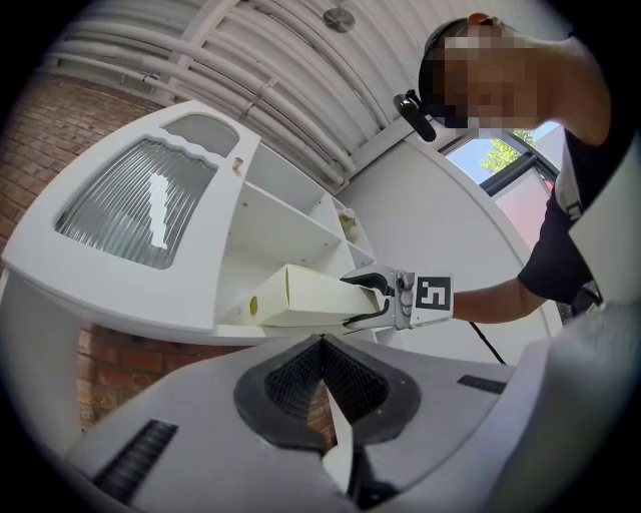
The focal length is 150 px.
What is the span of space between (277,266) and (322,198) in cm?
42.6

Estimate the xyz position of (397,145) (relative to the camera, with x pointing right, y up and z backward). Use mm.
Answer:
(800, 1169, -1288)

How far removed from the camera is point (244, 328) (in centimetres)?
17.9

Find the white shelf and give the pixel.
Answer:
(225, 319)

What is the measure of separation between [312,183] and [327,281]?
629mm

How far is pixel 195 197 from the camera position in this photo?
20.6 cm

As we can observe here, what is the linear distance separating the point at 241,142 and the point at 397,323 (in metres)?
0.610

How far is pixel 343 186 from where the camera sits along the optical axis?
1461mm

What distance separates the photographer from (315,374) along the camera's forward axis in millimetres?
89

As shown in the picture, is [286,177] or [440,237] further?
[440,237]

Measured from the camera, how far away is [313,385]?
0.085 meters

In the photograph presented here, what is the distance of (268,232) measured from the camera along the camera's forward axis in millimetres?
481

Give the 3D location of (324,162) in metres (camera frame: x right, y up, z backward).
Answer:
(0.024, 0.827, -1.210)

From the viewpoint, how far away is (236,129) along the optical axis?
1.259 ft

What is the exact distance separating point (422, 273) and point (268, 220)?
414 millimetres

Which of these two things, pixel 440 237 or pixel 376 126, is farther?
pixel 376 126

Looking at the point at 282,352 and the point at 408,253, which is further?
the point at 408,253

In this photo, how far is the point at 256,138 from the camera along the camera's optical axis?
45.0cm
